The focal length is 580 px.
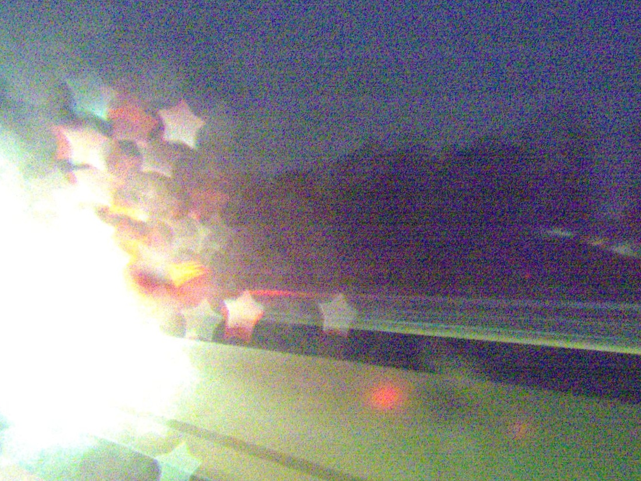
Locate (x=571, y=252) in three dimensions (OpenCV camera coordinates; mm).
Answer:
(15735, 727, 35498)

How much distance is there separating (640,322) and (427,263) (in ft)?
59.3

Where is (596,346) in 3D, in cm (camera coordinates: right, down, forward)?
(221, 82, 449)

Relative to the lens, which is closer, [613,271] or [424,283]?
[613,271]

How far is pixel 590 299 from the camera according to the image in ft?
103

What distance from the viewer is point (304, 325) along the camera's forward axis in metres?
6.93

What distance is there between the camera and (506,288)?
35.1 meters

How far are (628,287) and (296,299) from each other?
22.8 m

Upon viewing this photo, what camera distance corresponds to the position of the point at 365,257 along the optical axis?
4838cm

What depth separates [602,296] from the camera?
30937 millimetres

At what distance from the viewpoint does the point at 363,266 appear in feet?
152

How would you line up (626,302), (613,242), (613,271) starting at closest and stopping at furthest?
1. (626,302)
2. (613,271)
3. (613,242)

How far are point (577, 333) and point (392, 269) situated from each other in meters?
26.2

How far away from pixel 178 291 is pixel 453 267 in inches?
1041

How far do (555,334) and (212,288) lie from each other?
1674 inches

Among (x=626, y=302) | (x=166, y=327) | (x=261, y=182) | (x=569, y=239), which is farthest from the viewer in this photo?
(x=569, y=239)

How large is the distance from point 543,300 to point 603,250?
5.26 meters

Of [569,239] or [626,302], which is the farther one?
[569,239]

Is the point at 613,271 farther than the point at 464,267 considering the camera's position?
No

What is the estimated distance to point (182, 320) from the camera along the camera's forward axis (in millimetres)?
8680

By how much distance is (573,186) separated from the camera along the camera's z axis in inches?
1582

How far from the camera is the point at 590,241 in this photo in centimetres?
3692

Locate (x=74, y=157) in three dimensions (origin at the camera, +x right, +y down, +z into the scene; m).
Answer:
(-0.73, -0.24, 1.79)
